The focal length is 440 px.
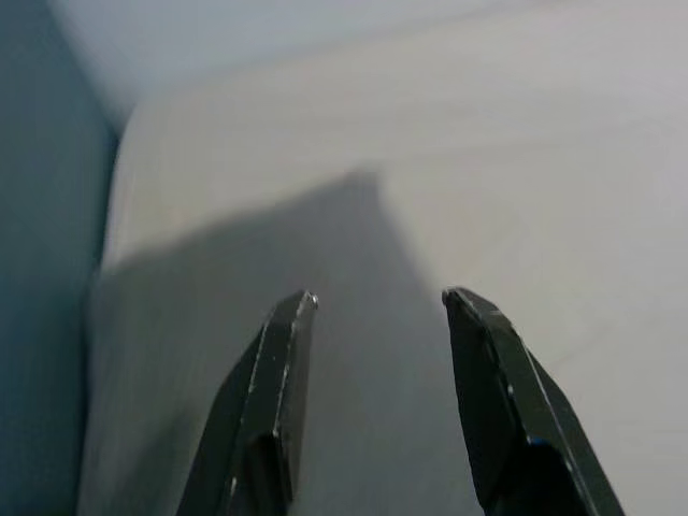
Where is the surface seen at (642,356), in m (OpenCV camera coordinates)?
(0.193, 0.064, 0.285)

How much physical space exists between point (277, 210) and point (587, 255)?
0.893 feet

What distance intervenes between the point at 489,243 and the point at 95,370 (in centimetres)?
32.5

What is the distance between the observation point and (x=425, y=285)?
1.101ft

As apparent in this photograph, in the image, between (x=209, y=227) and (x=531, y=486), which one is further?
(x=209, y=227)

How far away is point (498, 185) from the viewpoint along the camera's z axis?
420 millimetres

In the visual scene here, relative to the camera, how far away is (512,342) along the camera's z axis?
0.082 meters

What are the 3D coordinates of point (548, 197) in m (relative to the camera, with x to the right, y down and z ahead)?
(0.185, -0.057, 0.400)

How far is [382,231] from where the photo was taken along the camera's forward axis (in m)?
0.384

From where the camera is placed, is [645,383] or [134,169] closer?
[645,383]

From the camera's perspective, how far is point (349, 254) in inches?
14.34

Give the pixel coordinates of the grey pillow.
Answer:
(247, 324)

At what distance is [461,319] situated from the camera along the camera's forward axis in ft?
0.313

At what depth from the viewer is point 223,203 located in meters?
0.437

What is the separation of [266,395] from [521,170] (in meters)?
0.419

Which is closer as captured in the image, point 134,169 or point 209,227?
point 209,227

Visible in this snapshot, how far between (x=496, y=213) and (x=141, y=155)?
41.4cm

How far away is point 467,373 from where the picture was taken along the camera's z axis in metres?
0.089
